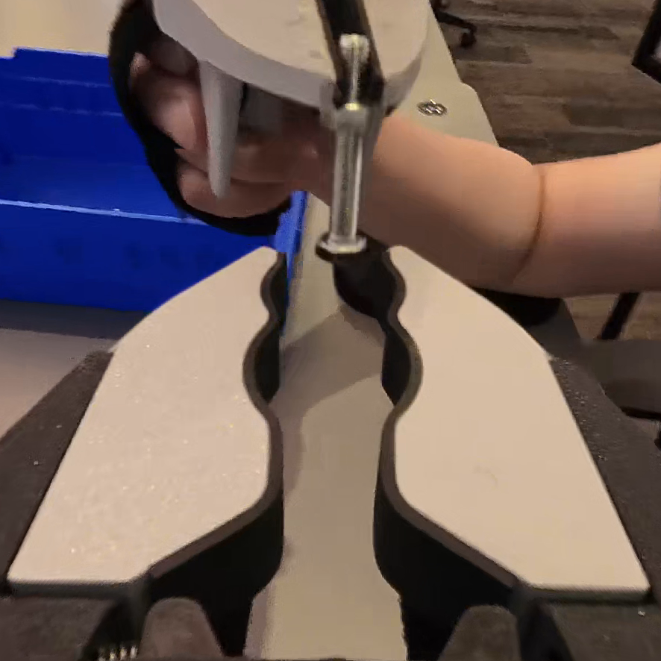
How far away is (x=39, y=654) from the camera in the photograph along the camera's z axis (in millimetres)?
59

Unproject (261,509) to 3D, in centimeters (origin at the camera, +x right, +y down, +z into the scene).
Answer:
(-0.8, 2.1, 7.2)

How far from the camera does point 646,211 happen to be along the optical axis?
14.69 inches

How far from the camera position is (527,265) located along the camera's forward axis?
0.439 m

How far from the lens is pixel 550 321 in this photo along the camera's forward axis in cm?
48.1

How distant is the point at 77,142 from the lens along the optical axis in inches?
21.76

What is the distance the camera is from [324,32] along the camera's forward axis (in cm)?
10.6

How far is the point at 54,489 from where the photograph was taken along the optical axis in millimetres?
74

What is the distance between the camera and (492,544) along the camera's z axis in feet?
0.226

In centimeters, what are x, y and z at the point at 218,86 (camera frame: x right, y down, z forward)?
(-2.5, -5.5, 13.0)

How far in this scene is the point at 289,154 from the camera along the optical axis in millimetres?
202

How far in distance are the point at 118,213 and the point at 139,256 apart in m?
0.036

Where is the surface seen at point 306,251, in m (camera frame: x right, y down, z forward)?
(-0.022, -0.071, 0.510)
